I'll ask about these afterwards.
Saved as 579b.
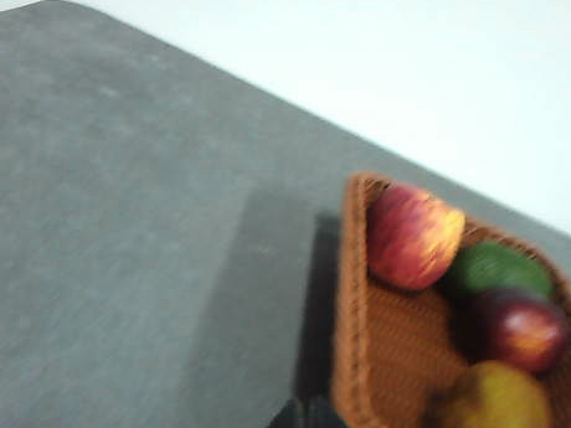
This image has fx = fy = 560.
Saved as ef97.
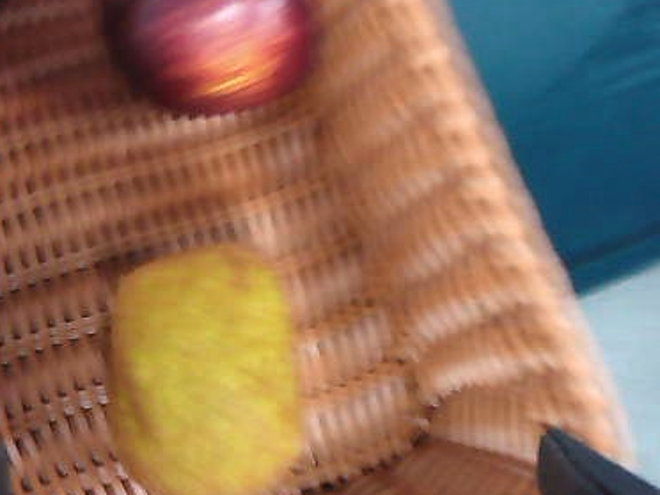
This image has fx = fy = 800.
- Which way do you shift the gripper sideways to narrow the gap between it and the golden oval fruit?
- left
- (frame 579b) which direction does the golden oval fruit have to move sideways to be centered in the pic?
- left
